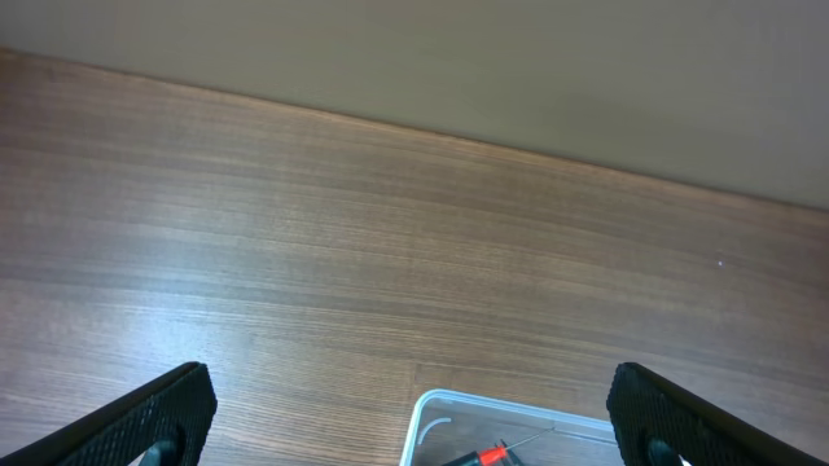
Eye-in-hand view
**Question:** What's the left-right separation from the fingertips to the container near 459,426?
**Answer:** Estimate: 4.3 cm right.

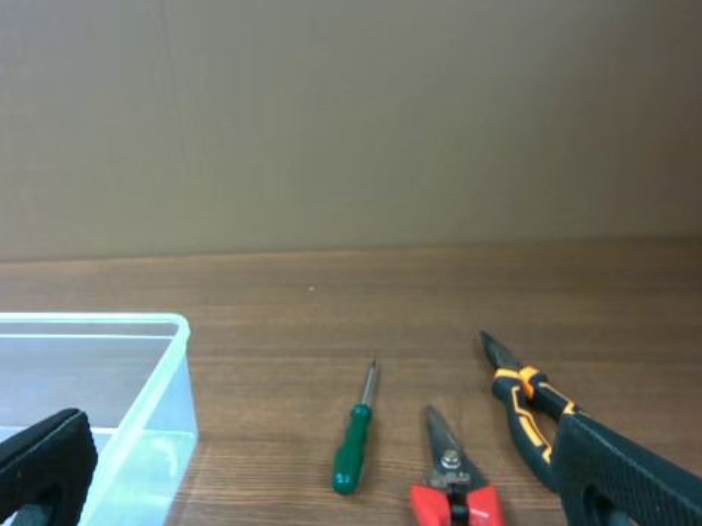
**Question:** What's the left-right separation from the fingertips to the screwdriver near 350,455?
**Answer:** Estimate: 1.5 cm right.

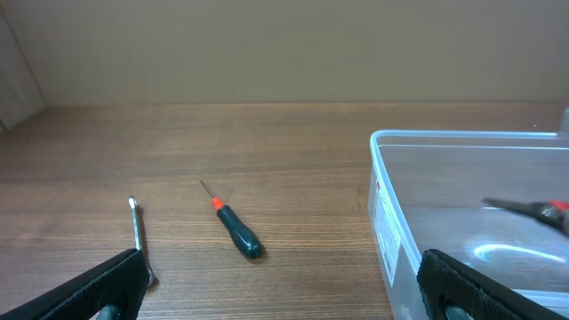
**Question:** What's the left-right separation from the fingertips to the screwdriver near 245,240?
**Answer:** Estimate: 3.9 cm left.

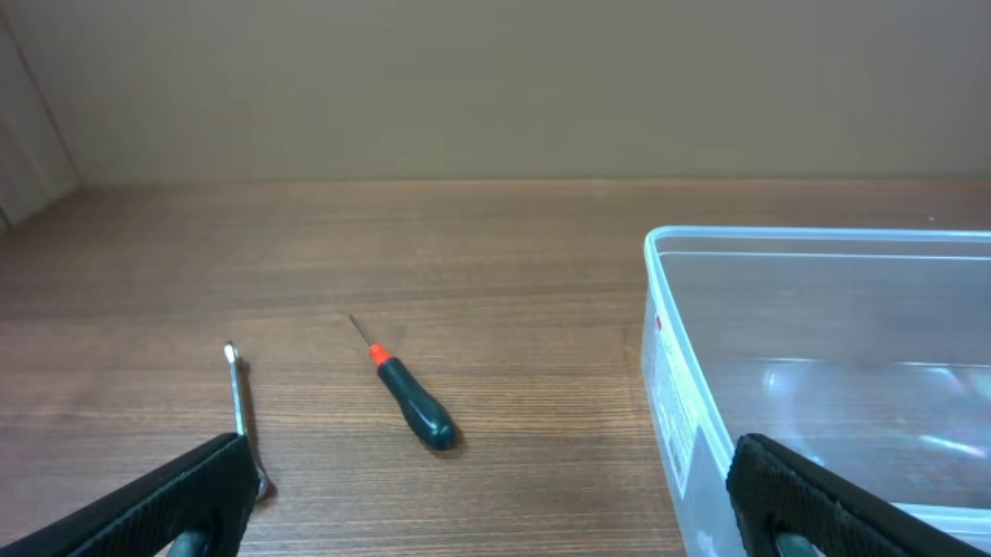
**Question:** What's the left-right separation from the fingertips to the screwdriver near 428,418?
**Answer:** Estimate: 3.9 cm left.

